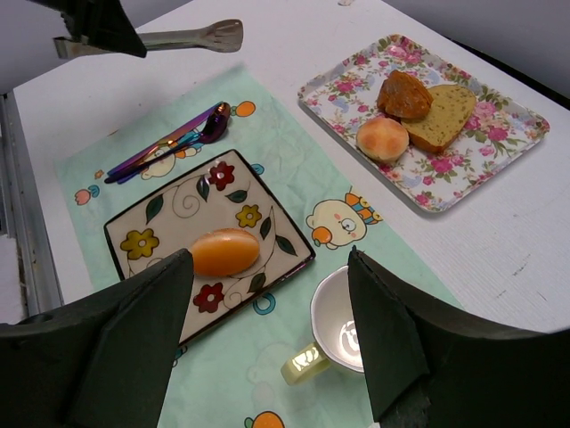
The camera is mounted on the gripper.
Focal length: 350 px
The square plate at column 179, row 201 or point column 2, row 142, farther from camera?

point column 2, row 142

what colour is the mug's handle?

pale yellow

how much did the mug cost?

can't tell from the photo

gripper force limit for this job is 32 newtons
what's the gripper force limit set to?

the gripper force limit is 32 newtons.

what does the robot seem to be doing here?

it seems to be setting out or moving bread and dishes on a table.

